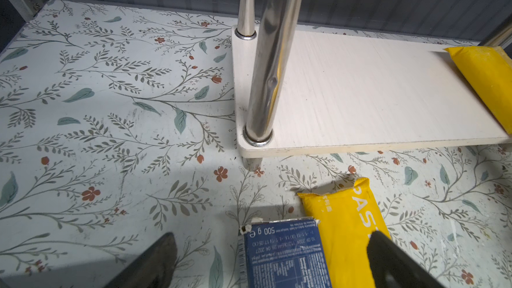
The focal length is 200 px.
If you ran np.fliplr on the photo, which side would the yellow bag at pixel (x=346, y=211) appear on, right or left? Left.
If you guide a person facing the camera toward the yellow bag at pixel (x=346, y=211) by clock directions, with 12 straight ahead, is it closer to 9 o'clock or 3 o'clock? 9 o'clock.
